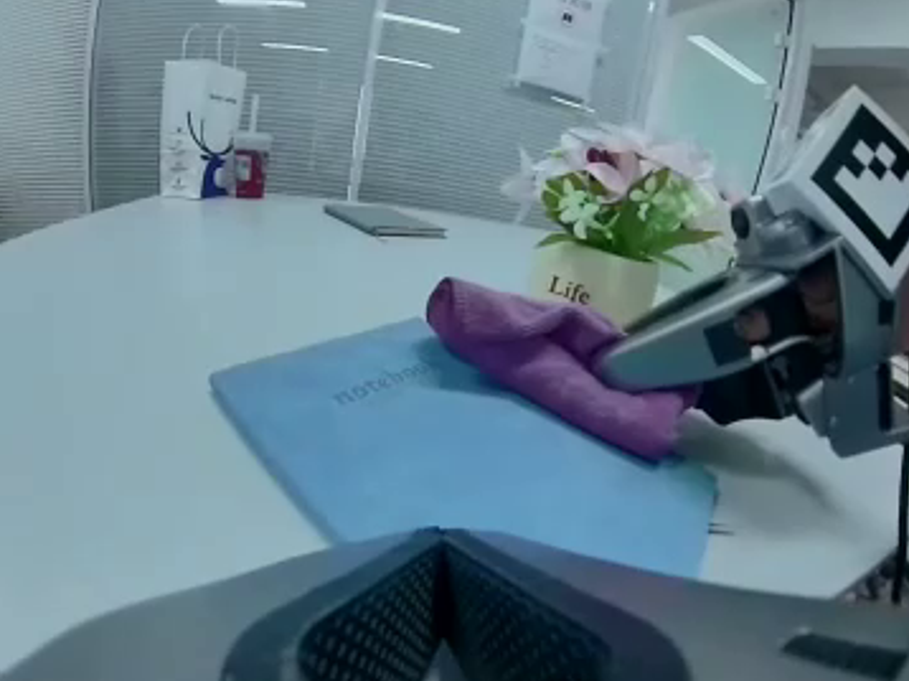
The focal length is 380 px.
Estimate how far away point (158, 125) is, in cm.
117.1
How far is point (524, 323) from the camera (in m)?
0.193
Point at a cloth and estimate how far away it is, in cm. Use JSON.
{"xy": [537, 349], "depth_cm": 19.7}
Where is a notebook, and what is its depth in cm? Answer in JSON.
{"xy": [384, 435], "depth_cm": 16.5}
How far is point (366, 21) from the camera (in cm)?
113.1
